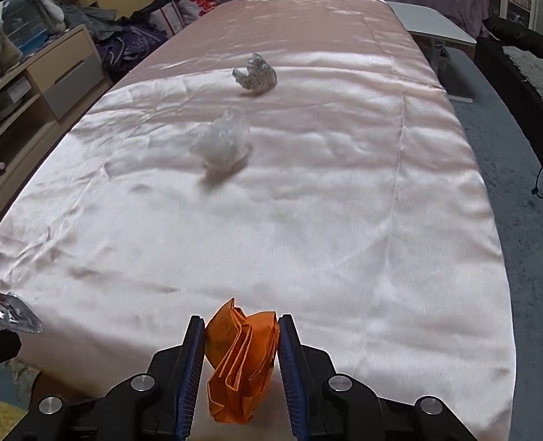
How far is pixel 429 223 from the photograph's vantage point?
0.205 metres

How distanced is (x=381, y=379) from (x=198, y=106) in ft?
1.139

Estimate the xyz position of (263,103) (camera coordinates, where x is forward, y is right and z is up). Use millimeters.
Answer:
(338, -7, 135)

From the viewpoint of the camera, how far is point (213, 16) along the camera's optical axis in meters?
0.730

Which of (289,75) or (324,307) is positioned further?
(289,75)

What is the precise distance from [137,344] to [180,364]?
112 millimetres

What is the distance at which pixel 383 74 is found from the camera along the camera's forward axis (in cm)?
35.1

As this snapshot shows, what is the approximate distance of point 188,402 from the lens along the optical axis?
0.072 m

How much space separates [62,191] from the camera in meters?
0.298

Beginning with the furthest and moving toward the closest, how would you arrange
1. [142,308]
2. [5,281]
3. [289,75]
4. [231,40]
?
[231,40]
[289,75]
[5,281]
[142,308]

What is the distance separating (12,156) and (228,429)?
1.688 metres

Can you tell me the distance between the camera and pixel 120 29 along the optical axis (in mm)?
1544

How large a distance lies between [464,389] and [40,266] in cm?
34.7

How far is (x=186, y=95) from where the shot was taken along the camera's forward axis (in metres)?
0.386

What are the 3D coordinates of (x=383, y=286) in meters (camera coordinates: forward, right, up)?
(0.180, 0.070, -0.039)

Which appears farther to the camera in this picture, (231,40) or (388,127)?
(231,40)

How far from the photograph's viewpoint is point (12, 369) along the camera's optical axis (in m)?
0.537

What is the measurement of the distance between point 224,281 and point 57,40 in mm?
1762

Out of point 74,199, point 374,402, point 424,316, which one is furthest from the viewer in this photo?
point 74,199

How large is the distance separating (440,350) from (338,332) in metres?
0.063

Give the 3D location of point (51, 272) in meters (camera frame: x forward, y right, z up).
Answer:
(0.222, -0.196, -0.043)

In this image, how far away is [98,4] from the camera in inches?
57.17
